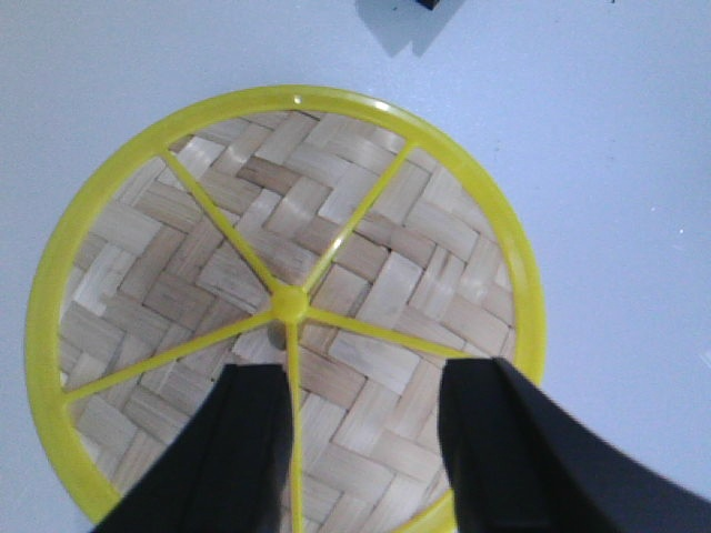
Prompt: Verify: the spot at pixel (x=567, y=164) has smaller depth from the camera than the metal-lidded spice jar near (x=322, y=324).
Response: No metal-lidded spice jar visible

Prompt: What's the length of the vector from the spot at pixel (x=318, y=190) to the spot at pixel (x=403, y=440)? (Unit: centimetres) Round it.
Response: 11

Prompt: Are the camera and the lid near (x=289, y=300) less than 30 cm apart?
Response: Yes

